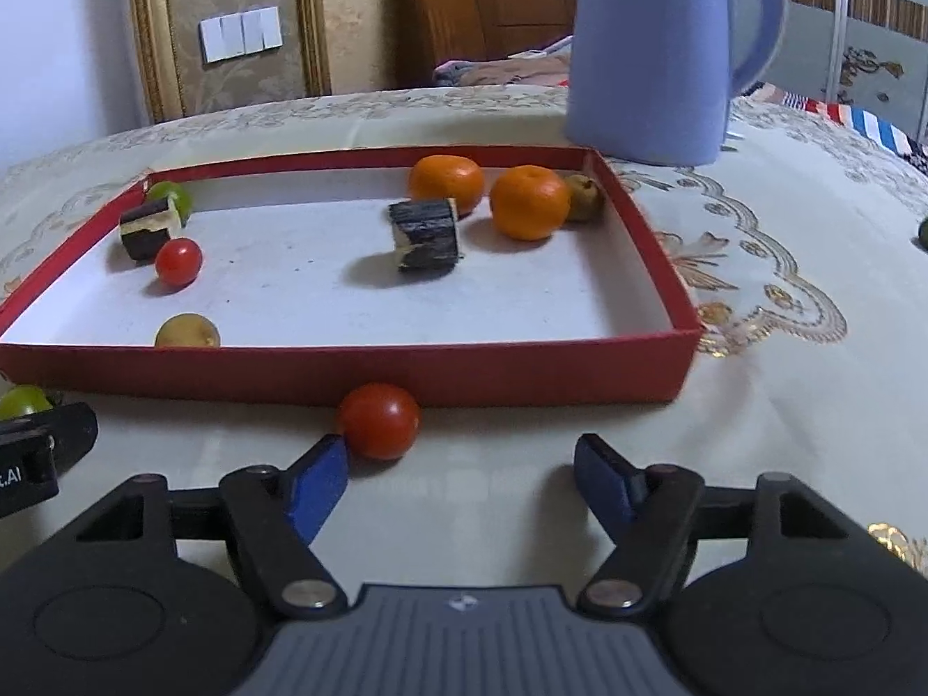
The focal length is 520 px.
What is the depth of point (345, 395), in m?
0.18
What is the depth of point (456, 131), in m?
0.47
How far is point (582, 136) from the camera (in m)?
0.43
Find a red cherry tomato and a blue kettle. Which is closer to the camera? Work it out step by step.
Red cherry tomato: pixel (380, 421), depth ≈ 15.8 cm
Blue kettle: pixel (651, 31), depth ≈ 35.1 cm
Compare the depths: 15.8 < 35.1
Closer: red cherry tomato
